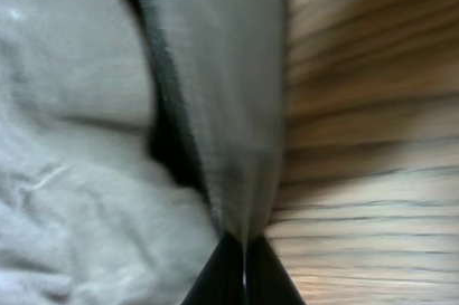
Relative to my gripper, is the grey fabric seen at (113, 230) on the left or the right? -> left
